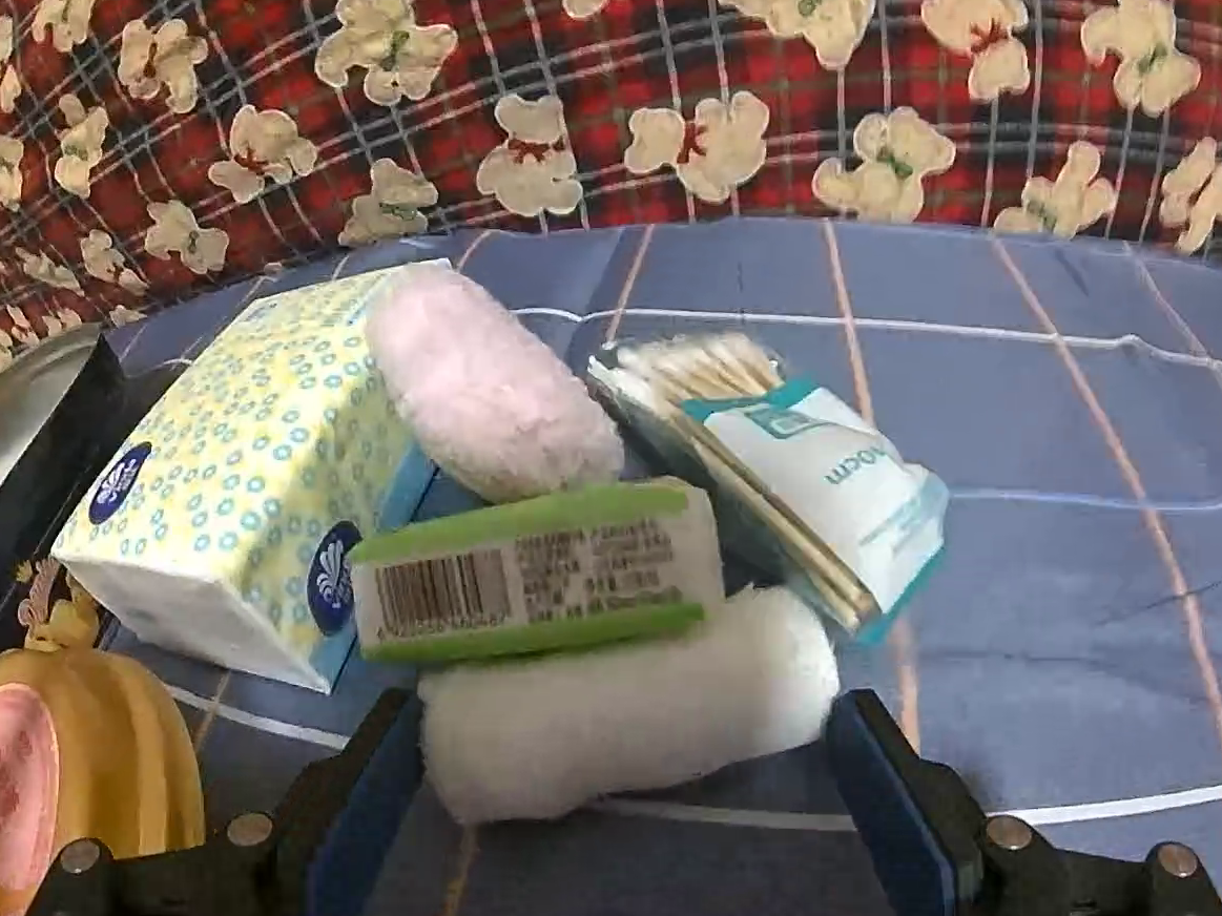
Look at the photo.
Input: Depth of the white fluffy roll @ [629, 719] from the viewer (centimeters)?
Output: It's roughly 11.0 centimeters from the lens.
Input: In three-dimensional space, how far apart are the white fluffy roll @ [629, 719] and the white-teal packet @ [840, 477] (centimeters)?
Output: Around 5.9 centimeters, point to point.
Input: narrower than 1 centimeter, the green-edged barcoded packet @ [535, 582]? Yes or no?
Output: No
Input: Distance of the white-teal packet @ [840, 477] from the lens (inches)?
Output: The white-teal packet @ [840, 477] sits about 4.6 inches away.
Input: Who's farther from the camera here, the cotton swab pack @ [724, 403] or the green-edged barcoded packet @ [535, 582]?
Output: The cotton swab pack, by depth.
